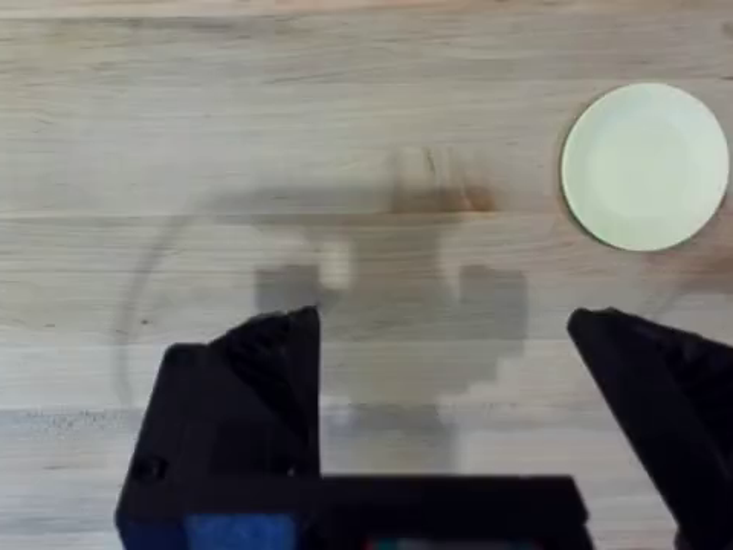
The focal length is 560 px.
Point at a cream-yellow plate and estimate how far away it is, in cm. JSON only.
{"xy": [643, 165], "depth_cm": 38.7}
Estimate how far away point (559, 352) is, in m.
0.399
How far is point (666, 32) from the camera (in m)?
0.386
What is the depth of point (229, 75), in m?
0.389
